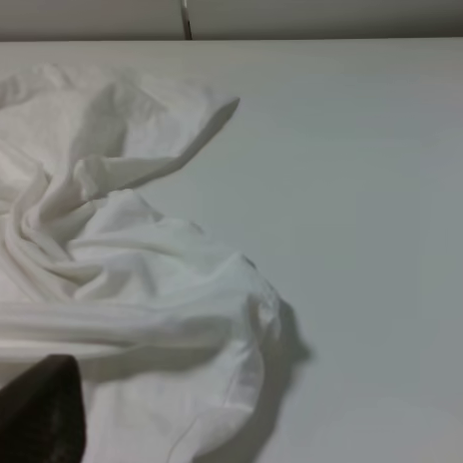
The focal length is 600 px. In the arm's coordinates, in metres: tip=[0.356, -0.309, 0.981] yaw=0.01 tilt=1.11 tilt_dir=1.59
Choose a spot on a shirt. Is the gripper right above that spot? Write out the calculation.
Shirt: pixel (163, 264)
Going straight down, the gripper lands: below the picture
Offset right in the picture ≈ -0.100 m
Offset up in the picture ≈ 0.215 m
Picture right, in the arm's axes = (cos(yaw), sin(yaw)) = (cos(0.01), sin(0.01)) = (1.000, 0.010)
Picture up, in the arm's axes = (-sin(yaw), cos(yaw)) = (-0.010, 1.000)
Move = offset right · picture right + offset up · picture up = -0.100 · (1.000, 0.010) + 0.215 · (-0.010, 1.000) = (-0.102, 0.214) m
Target = tip + move = (0.356, -0.309) + (-0.102, 0.214) = (0.254, -0.095) m
Length of the move = √((-0.102)² + 0.214²) = 0.237 m
Lined up (within 0.02 m)? 0.237 ≥ 0.02, so no
